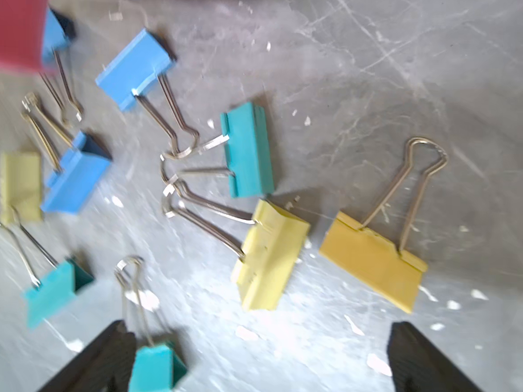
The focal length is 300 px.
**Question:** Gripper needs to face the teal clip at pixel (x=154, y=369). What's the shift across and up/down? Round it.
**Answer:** Left: 3 inches, down: 4 inches

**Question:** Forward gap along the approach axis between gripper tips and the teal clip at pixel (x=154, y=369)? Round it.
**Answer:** 2 inches

